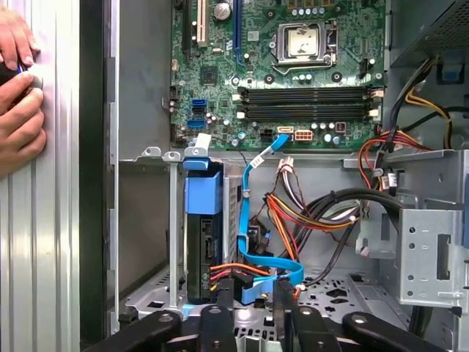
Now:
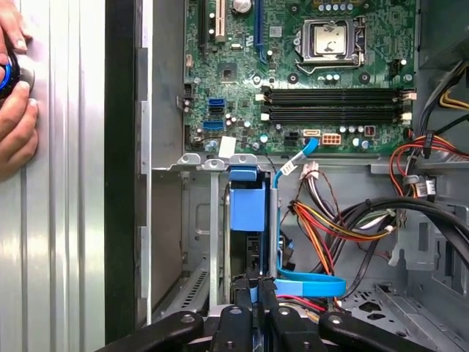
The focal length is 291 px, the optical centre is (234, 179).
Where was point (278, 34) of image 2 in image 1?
[256, 38]
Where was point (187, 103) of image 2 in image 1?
[172, 103]
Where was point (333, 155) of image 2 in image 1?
[308, 150]
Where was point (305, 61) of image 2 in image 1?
[280, 62]
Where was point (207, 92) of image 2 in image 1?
[191, 93]
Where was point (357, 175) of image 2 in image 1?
[331, 169]
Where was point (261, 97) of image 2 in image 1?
[238, 97]
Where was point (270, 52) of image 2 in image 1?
[246, 55]
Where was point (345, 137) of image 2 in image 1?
[318, 133]
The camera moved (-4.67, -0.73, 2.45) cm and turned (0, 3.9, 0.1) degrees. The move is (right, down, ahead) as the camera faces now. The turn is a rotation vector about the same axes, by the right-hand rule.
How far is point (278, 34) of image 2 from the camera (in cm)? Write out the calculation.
Same point in image 1: (256, 38)
Lens distortion: small
With the camera's turn undone = (256, 38) rotated by (0, -3.9, -0.1) degrees = (236, 38)
Shift in x = 236 - 278 = -42 px
Pixels from centre = 236 - 234 = 2 px
Depth = (focal length * move right - pixels from centre * move ahead) / shift = (291 * (-4.67) - 2 * 2.45) / (-42) = (-1358.97 - 4.9) / (-42) = -1363.87 / (-42) = 32.5 cm
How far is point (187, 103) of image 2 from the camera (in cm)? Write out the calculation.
Same point in image 1: (172, 103)
Lens distortion: small
With the camera's turn undone = (172, 103) rotated by (0, -3.9, -0.1) degrees = (151, 102)
Shift in x = 151 - 187 = -36 px
Pixels from centre = 151 - 234 = -83 px
Depth = (focal length * move right - pixels from centre * move ahead) / shift = (291 * (-4.67) - (-83) * 2.45) / (-36) = (-1358.97 - (-203.35)) / (-36) = -1155.62 / (-36) = 32.1 cm
